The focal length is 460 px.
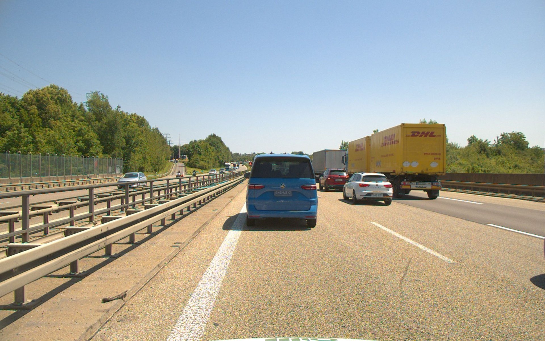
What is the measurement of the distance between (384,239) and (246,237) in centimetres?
302

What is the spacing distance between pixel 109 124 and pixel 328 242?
246ft

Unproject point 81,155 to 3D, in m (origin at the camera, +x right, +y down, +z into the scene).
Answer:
(-30.34, -1.78, 71.16)

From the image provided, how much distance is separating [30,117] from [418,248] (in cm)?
8244

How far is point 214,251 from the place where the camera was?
838cm

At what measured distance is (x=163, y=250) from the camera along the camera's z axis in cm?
795

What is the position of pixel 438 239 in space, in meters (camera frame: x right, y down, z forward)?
(3.64, 1.53, 10.33)

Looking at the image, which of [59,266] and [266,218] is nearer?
[59,266]

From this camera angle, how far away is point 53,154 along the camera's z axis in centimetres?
6221

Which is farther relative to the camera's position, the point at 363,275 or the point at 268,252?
the point at 268,252

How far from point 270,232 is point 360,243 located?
7.61 ft

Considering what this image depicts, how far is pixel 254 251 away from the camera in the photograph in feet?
27.8

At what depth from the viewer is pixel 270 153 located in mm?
11602

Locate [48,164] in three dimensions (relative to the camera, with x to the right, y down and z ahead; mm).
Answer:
(-25605, -373, 51422)

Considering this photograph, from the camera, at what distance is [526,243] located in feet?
32.4

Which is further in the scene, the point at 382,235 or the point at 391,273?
the point at 382,235

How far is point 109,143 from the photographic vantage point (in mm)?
79522

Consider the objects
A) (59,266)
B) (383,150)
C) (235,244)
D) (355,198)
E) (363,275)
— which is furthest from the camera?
(383,150)

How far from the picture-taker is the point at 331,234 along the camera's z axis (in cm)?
1081

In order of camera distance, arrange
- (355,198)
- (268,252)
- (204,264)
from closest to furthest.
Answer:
(204,264), (268,252), (355,198)

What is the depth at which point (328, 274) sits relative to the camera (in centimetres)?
671

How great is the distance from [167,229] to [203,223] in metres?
1.46

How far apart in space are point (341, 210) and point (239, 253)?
366 inches
